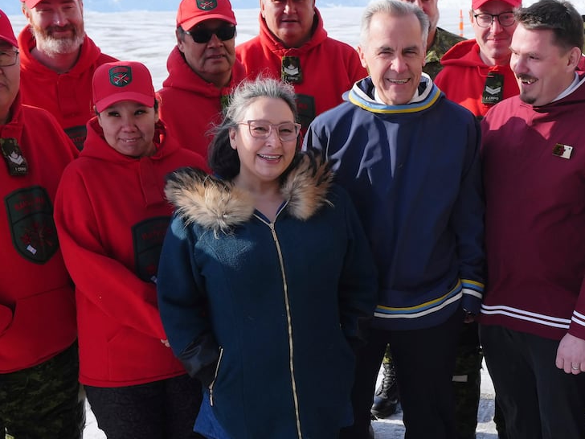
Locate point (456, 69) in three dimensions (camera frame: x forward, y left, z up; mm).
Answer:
(4337, -886, 804)

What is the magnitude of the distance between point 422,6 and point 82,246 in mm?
2886

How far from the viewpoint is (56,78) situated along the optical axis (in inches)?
170

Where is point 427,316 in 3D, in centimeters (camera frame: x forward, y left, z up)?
(295, -50, -36)

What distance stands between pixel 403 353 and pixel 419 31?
3.88 ft

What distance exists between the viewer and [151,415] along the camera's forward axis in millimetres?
3125

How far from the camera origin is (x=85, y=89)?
4.36m

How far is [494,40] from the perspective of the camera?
4273 millimetres

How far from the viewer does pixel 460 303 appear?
9.98 ft

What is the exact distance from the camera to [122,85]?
10.0ft

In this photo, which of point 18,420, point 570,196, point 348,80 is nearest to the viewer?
point 570,196

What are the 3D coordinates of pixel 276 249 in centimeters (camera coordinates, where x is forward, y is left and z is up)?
(275, 5, -10)

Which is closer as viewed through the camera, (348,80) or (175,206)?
(175,206)

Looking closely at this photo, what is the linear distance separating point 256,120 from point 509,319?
1.18 m

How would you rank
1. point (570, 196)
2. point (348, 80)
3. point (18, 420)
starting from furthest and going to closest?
point (348, 80), point (18, 420), point (570, 196)

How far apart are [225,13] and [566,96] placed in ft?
6.32

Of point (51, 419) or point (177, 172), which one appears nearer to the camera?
point (177, 172)

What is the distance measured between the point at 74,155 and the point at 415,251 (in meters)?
1.48

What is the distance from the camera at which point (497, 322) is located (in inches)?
118

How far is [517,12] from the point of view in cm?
289

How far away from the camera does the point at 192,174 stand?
2812 mm

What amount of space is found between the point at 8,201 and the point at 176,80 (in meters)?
1.25

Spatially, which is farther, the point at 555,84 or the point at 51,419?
the point at 51,419
